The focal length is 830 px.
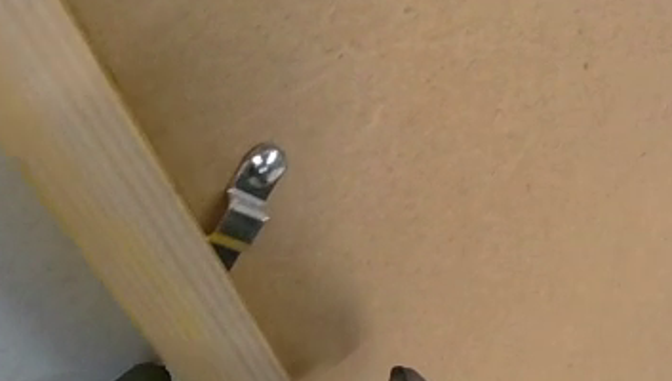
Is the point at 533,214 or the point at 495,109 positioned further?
the point at 533,214

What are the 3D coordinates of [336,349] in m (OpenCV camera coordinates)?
(0.000, 0.033, 0.169)

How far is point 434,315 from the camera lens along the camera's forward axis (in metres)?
0.181

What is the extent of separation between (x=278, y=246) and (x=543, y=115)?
0.206 feet

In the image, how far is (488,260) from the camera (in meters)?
0.183

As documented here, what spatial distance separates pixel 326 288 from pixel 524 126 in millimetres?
52

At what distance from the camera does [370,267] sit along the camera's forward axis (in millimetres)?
163

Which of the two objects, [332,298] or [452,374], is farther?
[452,374]

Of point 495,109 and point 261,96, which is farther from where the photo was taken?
point 495,109

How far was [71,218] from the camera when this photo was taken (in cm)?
11.7

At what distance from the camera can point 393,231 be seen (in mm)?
163

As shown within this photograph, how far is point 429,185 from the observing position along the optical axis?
0.534 feet

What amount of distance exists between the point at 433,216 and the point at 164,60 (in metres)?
0.068

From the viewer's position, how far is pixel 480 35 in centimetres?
15.3

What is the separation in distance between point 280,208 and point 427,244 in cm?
3.9

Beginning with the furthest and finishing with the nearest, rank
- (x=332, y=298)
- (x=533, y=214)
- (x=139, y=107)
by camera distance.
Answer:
(x=533, y=214), (x=332, y=298), (x=139, y=107)

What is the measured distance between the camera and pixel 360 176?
152 millimetres

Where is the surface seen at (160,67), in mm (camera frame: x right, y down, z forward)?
(-26, -18, 122)

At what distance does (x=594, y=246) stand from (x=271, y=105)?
0.104 m

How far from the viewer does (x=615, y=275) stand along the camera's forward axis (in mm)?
214

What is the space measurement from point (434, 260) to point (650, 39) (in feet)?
0.214

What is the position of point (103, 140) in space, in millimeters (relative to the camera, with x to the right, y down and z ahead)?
(-32, -7, 112)

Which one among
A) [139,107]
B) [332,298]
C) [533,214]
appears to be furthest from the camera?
[533,214]
